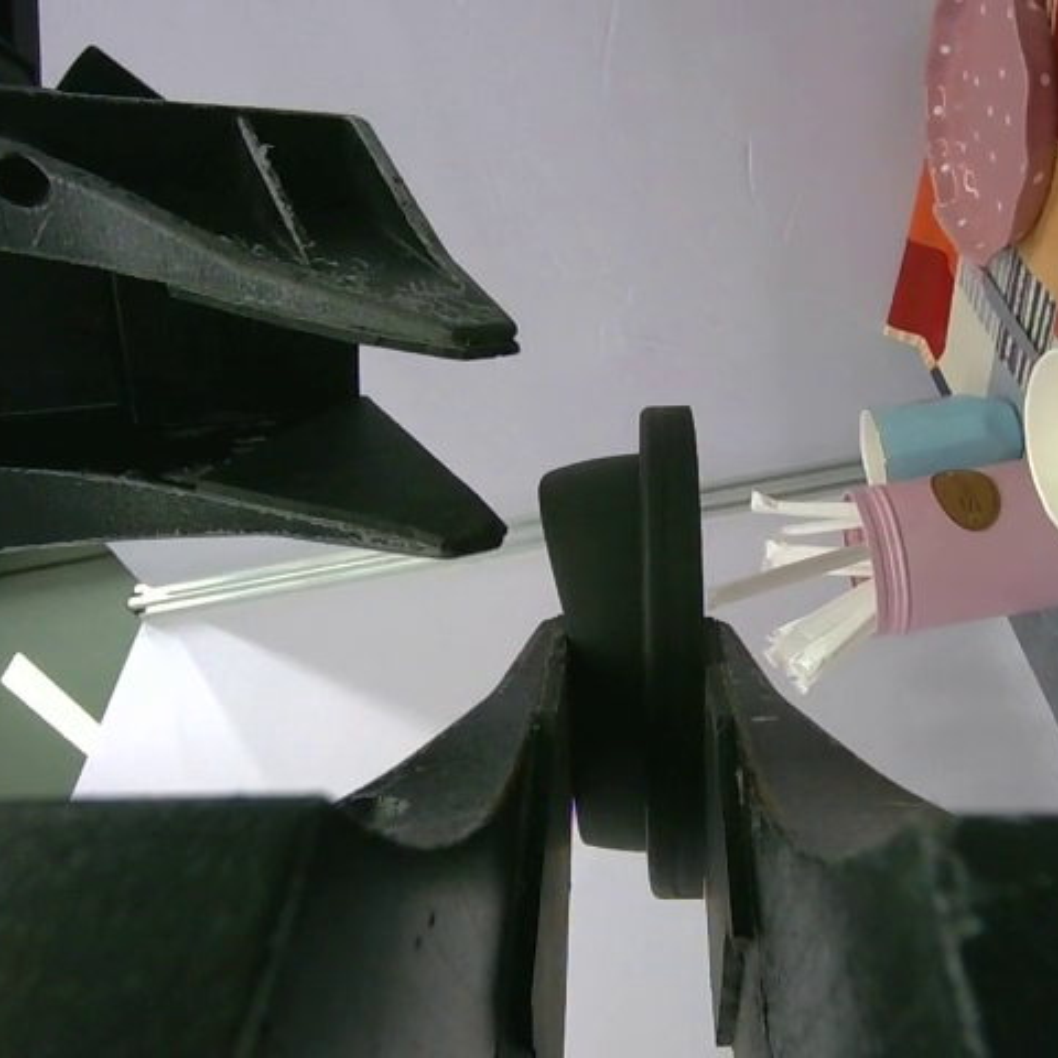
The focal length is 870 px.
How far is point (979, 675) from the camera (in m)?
0.792
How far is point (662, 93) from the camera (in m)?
0.689
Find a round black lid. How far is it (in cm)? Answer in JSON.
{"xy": [651, 574], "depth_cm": 12.3}
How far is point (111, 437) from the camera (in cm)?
17.5
